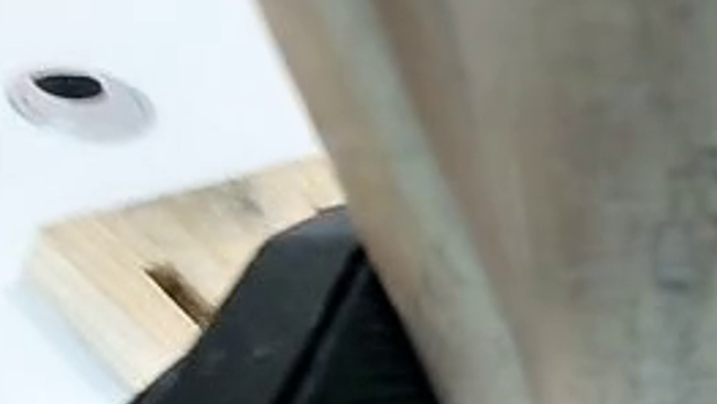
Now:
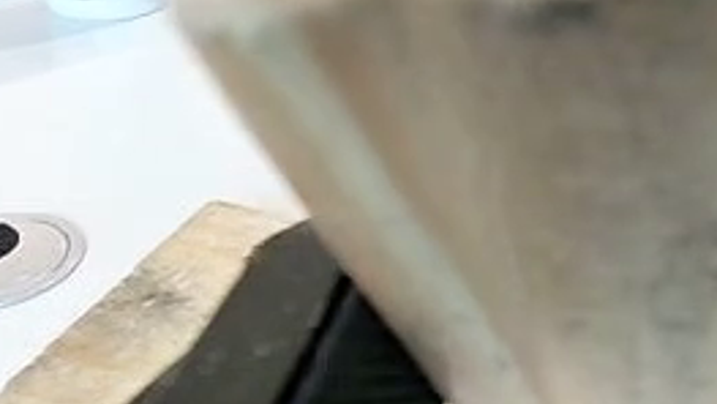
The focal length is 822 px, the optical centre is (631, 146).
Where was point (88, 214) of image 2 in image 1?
[163, 101]
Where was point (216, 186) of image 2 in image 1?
[257, 110]
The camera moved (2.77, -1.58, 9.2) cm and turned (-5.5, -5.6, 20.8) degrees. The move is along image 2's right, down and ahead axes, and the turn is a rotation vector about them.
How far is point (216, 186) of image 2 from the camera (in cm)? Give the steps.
Same point in image 1: (257, 110)
Lens distortion: small
With the camera's turn undone = (257, 110) rotated by (5.5, 5.6, -20.8) degrees = (345, 152)
Parallax in x = 345 - 216 = 129 px
Pixels from centre = 345 - 631 = -286 px
Depth = (focal length × move right - pixels from centre × move ahead) / parallax = (822 × 2.77 - (-286) × 9.2) / 129 = (2276.94 - (-2631.2)) / 129 = 4908.14 / 129 = 38.0 cm
